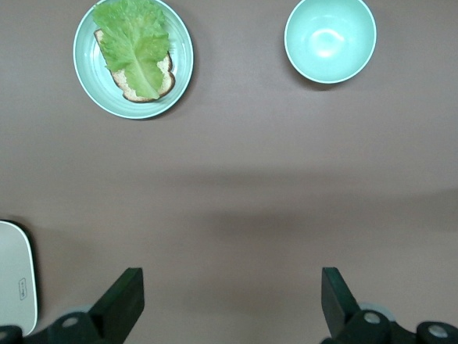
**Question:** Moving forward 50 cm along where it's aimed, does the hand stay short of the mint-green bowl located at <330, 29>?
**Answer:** no

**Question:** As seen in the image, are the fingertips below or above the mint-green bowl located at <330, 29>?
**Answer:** In the image, the fingertips are below the mint-green bowl located at <330, 29>.

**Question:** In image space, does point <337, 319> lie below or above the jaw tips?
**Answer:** Point <337, 319> appears below the jaw tips in the image.

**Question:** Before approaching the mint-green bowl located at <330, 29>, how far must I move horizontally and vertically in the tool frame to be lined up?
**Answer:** Move 13.6 cm to the right and 24.3 cm up.

